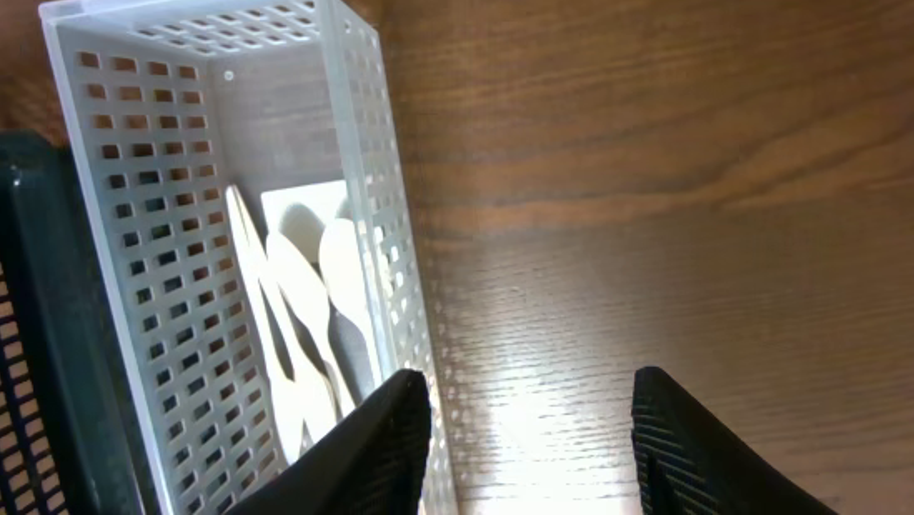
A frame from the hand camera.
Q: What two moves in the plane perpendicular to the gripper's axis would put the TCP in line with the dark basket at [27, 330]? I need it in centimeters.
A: left by 29.3 cm, down by 12.4 cm
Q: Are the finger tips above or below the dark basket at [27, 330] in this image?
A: below
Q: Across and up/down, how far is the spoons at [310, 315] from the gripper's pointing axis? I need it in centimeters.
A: left by 12.3 cm, down by 11.3 cm
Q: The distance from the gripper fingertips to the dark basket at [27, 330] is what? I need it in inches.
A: 14.5 in
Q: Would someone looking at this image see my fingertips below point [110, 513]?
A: no
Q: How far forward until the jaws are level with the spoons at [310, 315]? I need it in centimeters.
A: 18.6 cm
